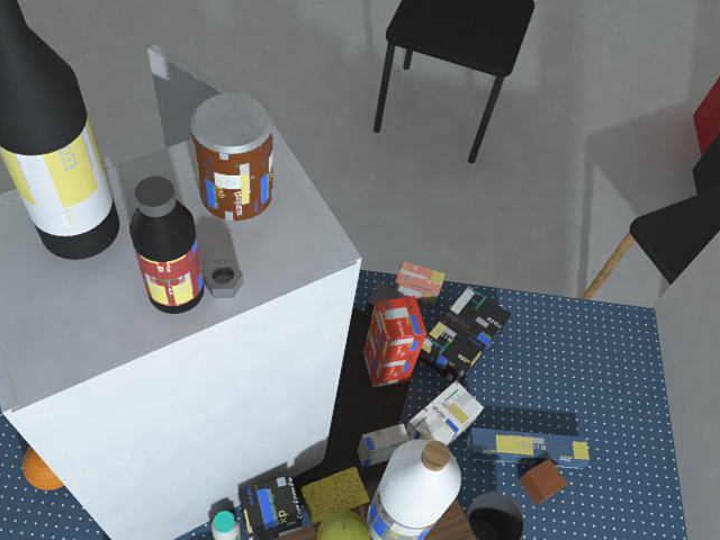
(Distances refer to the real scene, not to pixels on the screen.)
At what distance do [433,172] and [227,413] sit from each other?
2.009m

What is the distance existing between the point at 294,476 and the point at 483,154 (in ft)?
6.105

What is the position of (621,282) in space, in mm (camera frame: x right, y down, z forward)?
(898, 44, 2556)

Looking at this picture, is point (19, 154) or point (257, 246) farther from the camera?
point (257, 246)

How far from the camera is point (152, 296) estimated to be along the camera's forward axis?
2.123 feet

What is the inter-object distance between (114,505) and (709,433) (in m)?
0.939

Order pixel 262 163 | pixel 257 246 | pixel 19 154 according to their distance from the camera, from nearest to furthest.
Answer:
pixel 19 154
pixel 262 163
pixel 257 246

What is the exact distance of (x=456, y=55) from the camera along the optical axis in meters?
2.412

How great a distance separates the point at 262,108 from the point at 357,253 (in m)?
0.167

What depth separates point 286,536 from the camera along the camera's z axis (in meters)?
1.043

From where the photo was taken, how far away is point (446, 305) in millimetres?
1443

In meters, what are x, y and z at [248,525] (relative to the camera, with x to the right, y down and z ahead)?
(-0.164, 0.375, 1.062)

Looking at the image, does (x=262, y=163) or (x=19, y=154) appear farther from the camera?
(x=262, y=163)

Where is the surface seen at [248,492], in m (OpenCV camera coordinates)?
(-0.168, 0.334, 1.088)

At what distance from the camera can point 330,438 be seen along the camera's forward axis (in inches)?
50.18

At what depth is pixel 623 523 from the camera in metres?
1.251

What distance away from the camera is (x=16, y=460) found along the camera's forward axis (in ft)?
3.925

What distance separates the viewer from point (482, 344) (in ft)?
4.361

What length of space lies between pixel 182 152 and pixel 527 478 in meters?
0.818

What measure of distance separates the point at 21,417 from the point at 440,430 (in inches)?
29.89

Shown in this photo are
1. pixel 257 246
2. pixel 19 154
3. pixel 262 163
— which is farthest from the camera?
pixel 257 246

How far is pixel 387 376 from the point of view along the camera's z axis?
130.3 cm
